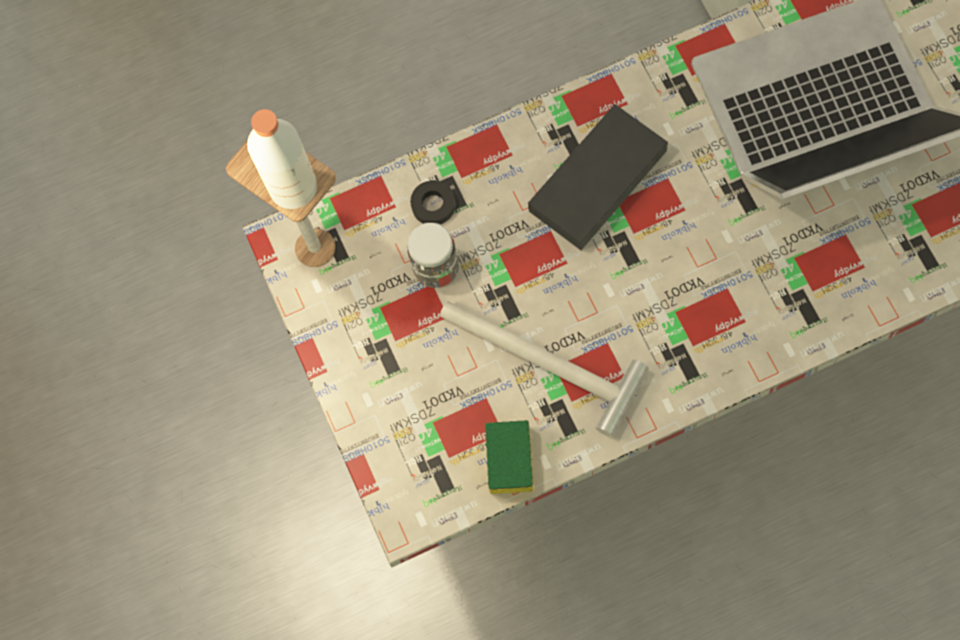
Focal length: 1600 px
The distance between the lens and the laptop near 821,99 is 7.7 feet.
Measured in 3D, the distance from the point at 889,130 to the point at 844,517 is 3.0 feet.
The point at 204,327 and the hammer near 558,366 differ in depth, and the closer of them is the hammer near 558,366.
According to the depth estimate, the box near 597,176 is 7.5 feet from the camera.
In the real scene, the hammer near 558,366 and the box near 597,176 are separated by 0.9 feet, point to point.
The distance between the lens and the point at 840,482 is 9.6 feet.
